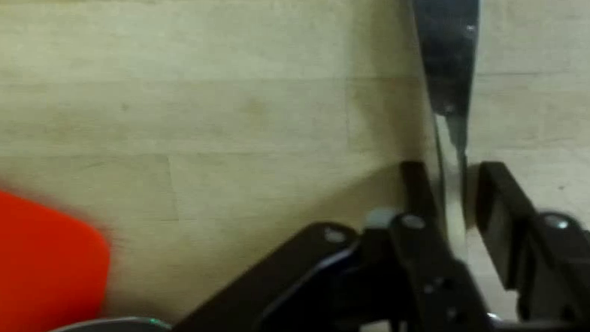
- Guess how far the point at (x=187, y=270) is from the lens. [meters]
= 0.192
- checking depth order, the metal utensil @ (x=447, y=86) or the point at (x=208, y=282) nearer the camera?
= metal utensil @ (x=447, y=86)
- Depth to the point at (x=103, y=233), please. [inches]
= 7.4
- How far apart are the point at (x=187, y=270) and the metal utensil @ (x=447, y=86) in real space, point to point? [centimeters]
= 10.5
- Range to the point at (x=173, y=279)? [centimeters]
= 19.4
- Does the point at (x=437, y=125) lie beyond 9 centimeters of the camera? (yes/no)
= yes
